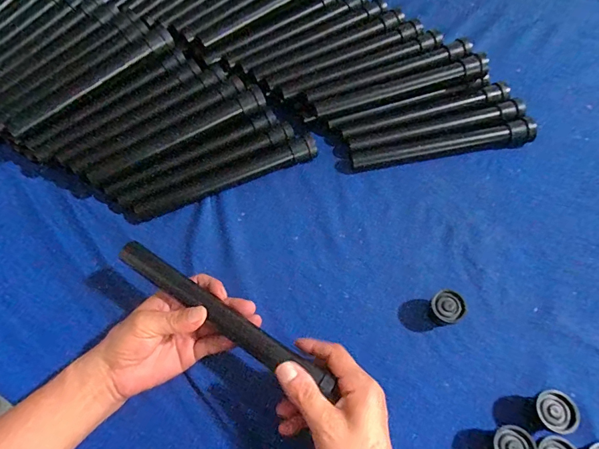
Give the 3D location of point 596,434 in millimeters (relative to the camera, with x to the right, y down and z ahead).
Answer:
(278, 197, 362)

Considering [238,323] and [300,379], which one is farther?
[238,323]

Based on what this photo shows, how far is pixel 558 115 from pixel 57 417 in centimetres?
69.8

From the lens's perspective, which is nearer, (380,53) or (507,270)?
(507,270)

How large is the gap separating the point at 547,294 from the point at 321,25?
0.491 metres

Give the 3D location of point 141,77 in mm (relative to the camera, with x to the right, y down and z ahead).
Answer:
(-224, -209, 548)

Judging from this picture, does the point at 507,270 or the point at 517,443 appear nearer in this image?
the point at 517,443

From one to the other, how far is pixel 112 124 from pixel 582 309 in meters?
0.613

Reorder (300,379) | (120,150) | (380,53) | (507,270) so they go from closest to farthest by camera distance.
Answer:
(300,379) → (507,270) → (120,150) → (380,53)

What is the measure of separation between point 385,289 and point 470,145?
23.5cm

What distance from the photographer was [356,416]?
30.9cm

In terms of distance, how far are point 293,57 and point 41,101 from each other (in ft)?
1.169

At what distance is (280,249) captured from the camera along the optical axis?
1.560 ft

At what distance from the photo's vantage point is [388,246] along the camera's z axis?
1.539ft

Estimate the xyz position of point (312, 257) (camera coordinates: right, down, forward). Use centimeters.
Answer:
(1.6, 4.0, 46.8)

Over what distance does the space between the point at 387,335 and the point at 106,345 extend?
0.929ft

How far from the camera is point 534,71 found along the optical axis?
0.586 m

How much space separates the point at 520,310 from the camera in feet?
1.379

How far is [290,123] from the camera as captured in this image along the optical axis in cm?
53.4

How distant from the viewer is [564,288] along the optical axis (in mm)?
432

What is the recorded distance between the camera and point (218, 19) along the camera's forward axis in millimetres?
599

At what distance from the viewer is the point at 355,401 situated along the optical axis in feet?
1.030

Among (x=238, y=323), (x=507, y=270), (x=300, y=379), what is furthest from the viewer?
(x=507, y=270)
